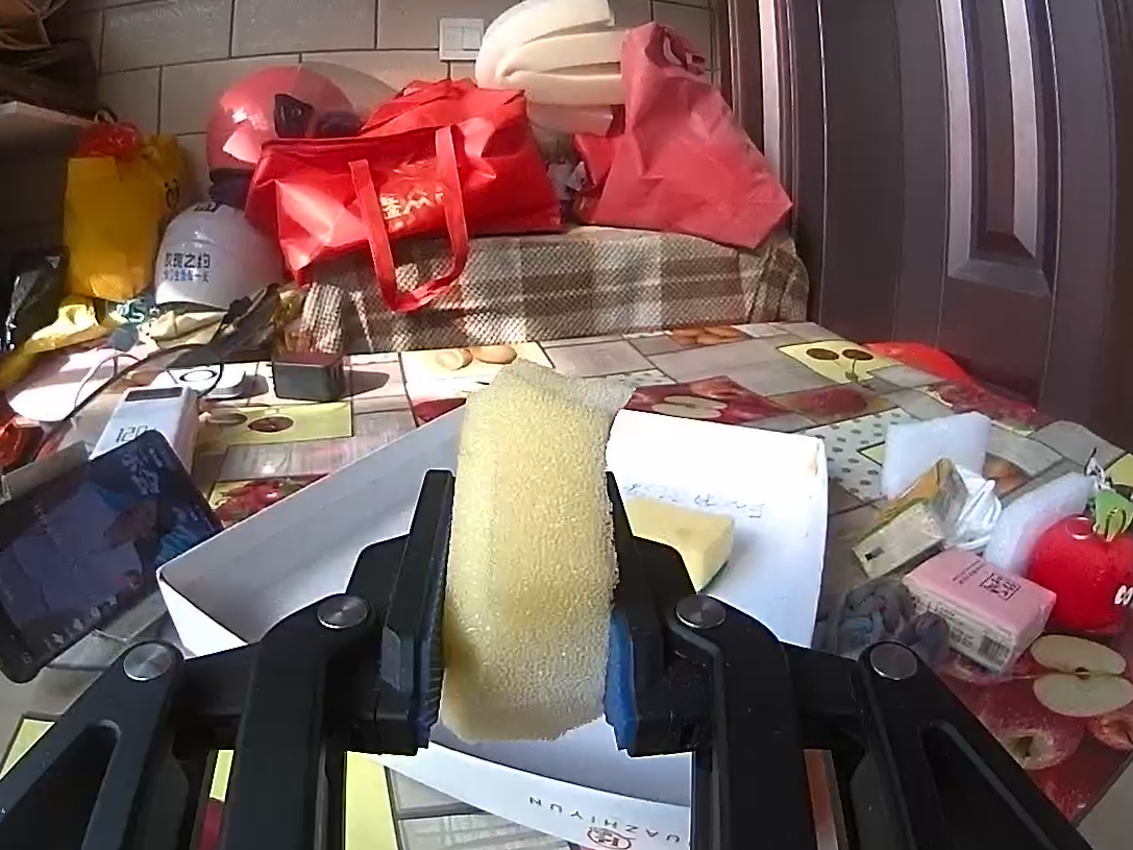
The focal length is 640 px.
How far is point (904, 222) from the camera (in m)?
0.930
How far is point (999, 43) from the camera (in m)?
0.654
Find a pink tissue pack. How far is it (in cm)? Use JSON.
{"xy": [994, 610], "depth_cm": 21.4}
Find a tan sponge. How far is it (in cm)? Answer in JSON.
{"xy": [532, 553], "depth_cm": 8.9}
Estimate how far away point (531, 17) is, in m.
0.883
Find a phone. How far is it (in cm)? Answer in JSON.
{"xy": [45, 567], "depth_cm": 23.0}
